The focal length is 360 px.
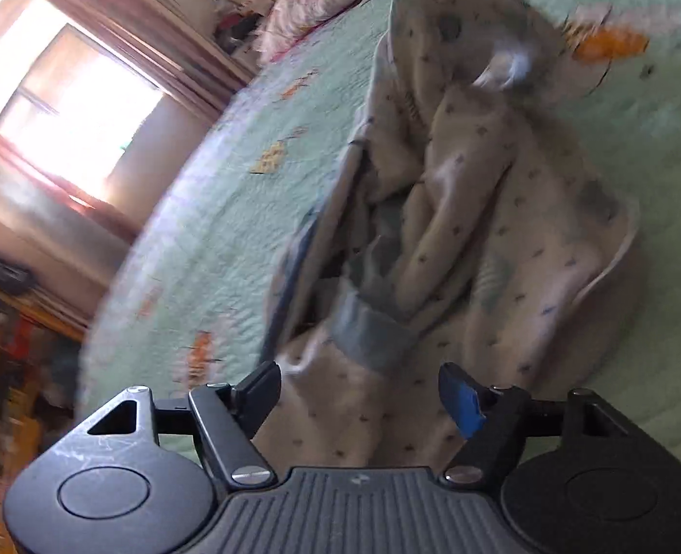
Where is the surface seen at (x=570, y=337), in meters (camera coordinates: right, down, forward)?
(0.099, 0.026, 0.132)

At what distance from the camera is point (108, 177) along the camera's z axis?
1.962 m

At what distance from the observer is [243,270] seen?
410mm

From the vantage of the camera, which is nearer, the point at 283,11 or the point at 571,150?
the point at 571,150

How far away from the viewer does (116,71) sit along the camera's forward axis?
194.3 centimetres

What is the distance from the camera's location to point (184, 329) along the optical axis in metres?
0.465

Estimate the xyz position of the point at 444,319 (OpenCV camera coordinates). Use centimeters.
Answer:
(5.1, 2.1, 17.2)

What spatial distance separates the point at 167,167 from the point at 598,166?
2.471 m

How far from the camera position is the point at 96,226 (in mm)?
1909

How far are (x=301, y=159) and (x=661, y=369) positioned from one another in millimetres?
443

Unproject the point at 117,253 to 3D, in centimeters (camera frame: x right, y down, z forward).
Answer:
(-142.4, -15.1, 200.1)

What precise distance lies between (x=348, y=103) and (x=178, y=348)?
0.402 meters

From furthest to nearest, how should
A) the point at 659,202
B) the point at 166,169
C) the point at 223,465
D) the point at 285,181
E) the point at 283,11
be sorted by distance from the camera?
the point at 166,169
the point at 283,11
the point at 285,181
the point at 659,202
the point at 223,465

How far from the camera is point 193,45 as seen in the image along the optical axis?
6.318 feet

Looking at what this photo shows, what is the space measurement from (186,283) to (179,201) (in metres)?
0.638

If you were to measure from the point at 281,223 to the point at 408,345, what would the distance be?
265 millimetres

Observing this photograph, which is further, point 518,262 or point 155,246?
point 155,246

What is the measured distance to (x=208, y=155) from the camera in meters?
1.123

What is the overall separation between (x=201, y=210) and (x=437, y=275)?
26.98 inches

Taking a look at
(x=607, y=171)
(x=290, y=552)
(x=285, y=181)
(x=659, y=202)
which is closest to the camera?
(x=290, y=552)

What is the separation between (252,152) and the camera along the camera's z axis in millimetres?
678

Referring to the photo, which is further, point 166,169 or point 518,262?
point 166,169

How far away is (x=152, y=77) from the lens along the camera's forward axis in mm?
1907
